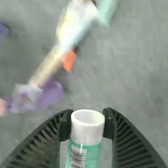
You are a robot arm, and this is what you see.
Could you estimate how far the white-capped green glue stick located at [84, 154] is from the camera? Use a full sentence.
The estimated depth of the white-capped green glue stick located at [84, 154] from the camera is 11.7 centimeters.
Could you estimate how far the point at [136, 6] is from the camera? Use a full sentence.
The estimated depth of the point at [136, 6] from the camera is 28.0 centimeters.
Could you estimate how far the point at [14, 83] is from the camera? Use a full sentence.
The estimated depth of the point at [14, 83] from the camera is 28.7 centimeters.
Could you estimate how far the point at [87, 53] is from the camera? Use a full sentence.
The estimated depth of the point at [87, 53] from the camera is 28.1 centimeters.
